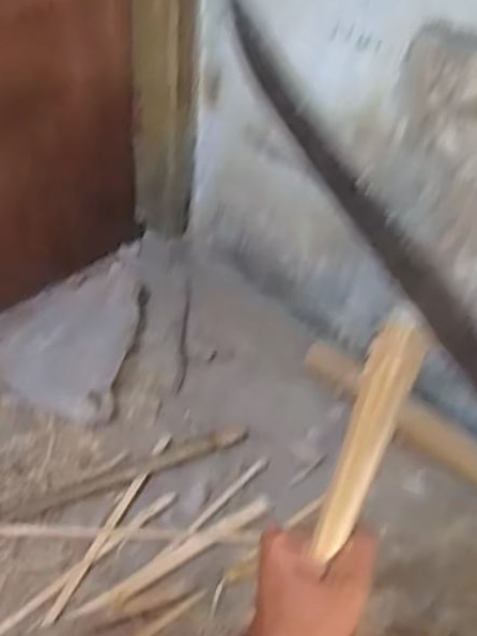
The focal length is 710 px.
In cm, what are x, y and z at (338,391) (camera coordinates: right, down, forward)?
(16.7, 13.3, 121.4)

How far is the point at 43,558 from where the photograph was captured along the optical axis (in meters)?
0.953

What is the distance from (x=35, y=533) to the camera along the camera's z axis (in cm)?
98.0

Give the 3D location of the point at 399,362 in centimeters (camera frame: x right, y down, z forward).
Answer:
(6.9, 2.2, 31.2)

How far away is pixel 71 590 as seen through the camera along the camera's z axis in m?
0.919

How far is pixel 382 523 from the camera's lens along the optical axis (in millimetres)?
1040

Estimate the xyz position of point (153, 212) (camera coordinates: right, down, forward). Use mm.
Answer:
(-173, -198, 1436)

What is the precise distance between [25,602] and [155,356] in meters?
0.499

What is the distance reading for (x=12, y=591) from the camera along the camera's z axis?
2.997 feet

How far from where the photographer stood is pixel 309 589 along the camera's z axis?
0.416 meters

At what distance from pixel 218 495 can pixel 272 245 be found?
0.511m

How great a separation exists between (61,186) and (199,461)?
57.1 cm

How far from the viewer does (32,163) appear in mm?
1242

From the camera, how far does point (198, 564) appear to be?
3.143 ft

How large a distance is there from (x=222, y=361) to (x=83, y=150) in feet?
1.482

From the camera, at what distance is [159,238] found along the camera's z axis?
1464 mm
